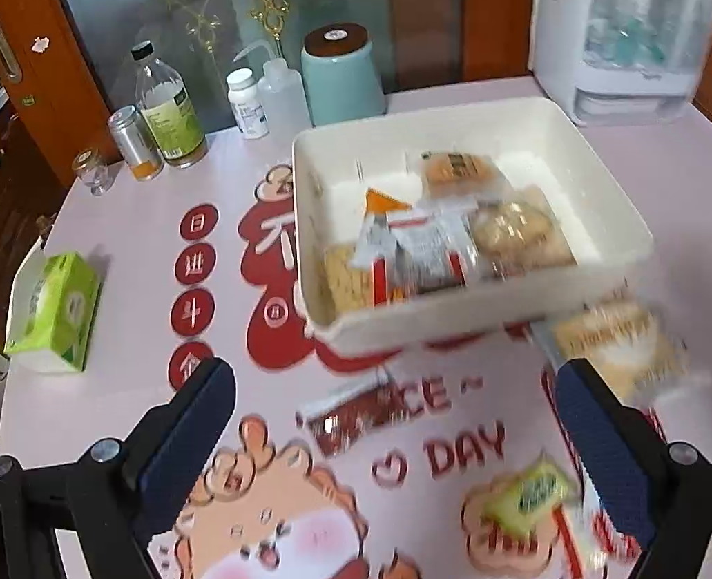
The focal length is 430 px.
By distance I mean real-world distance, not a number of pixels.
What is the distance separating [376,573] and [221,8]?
695 millimetres

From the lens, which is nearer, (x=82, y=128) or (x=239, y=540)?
(x=239, y=540)

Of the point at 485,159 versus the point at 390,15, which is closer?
the point at 485,159

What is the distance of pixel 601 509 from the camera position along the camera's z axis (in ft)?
0.88

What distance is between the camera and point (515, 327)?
0.38m

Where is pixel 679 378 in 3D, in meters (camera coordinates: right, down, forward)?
(0.281, 0.088, 0.289)

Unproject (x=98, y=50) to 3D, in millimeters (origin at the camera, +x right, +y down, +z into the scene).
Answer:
(-406, -349, 486)

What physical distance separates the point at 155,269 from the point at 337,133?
0.901 feet

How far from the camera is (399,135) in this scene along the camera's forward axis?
46.2cm

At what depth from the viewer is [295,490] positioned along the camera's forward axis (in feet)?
1.08

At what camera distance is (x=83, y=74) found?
0.50 m

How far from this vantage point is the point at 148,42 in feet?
1.45

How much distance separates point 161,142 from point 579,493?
0.65 metres

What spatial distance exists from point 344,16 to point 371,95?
0.15 meters

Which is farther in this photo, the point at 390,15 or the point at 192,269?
the point at 390,15

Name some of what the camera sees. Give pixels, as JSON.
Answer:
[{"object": "glass bottle", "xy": [168, 110]}]

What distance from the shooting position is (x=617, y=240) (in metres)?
0.36

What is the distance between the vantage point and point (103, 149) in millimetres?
612
